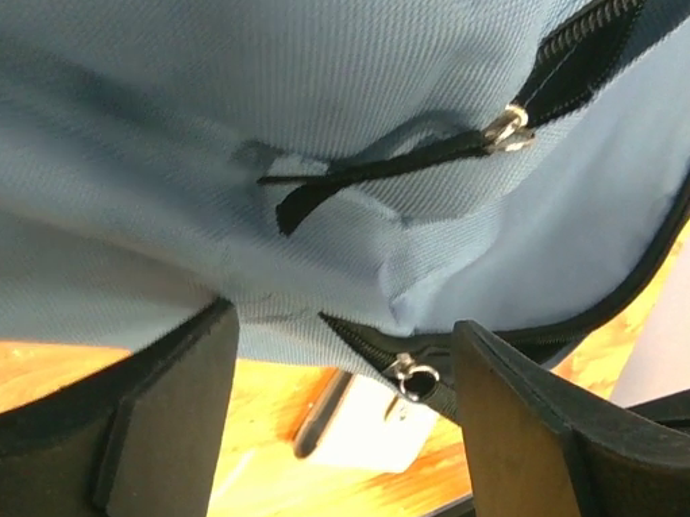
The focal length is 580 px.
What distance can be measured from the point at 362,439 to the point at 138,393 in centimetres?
27.2

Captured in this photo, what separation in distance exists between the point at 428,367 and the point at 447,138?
0.084 m

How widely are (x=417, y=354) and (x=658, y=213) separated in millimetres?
153

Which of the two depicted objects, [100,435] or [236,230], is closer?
[100,435]

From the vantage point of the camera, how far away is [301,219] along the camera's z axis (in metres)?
0.127

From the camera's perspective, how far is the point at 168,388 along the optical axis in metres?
0.102

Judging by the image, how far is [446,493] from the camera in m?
0.506

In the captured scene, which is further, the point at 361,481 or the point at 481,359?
the point at 361,481

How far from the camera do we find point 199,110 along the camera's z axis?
10.3 centimetres

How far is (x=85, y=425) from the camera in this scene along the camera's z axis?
76mm

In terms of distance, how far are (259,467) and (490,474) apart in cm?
23.6

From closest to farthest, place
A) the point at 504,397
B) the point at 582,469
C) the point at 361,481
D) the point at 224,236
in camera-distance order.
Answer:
1. the point at 582,469
2. the point at 504,397
3. the point at 224,236
4. the point at 361,481

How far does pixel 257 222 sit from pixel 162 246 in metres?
0.021

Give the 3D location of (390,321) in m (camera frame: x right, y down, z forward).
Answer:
(0.013, 0.018, 0.166)

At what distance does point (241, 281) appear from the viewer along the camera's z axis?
13.3cm

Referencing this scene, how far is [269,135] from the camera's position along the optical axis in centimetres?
11.0

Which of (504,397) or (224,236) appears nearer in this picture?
(504,397)

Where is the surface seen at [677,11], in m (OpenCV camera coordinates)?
(0.067, -0.050, 0.116)

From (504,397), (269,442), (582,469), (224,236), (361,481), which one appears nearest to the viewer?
(582,469)

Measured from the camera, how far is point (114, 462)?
79 mm

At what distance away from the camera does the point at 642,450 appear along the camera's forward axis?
0.224ft

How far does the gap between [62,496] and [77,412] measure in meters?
0.019

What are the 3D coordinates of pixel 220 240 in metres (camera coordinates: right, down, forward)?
(-0.026, -0.004, 0.123)
